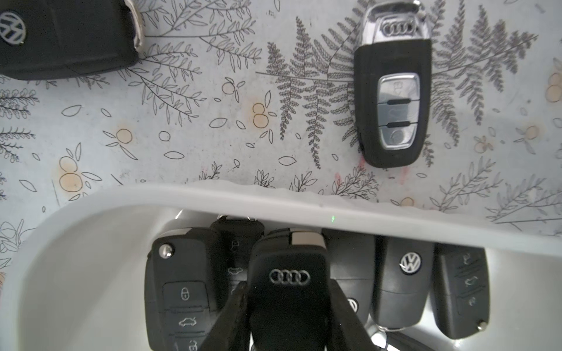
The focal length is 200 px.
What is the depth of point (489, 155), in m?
0.127
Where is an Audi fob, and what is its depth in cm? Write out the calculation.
Pixel: (393, 44)
Opposite edges: (354, 83), (430, 83)
Apparent span = 430 - 354 = 76 px
Real span ~ 3.9 cm
Distance = focal length * real span / apparent span = 200 * 3.9 / 76 = 10.3 cm
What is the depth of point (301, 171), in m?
0.122
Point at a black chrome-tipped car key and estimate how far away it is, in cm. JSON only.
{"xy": [402, 256], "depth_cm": 11.4}
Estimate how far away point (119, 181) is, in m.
0.118
